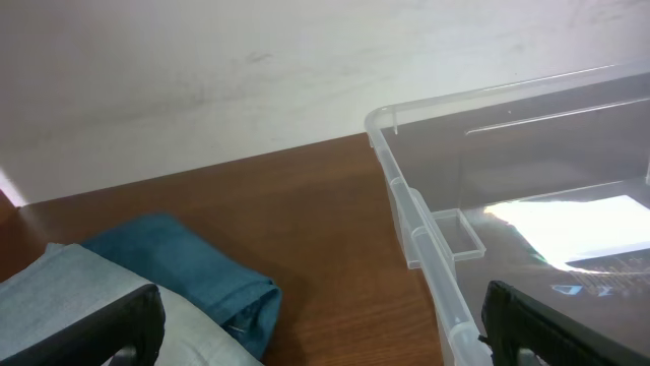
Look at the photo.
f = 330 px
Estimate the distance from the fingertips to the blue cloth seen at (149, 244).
About 0.311 m.
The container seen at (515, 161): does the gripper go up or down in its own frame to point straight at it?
Down.
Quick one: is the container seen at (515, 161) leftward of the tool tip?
No.
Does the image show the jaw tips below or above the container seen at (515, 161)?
Below.
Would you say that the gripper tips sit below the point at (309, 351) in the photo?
No.
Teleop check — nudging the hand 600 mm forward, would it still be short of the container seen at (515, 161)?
No.
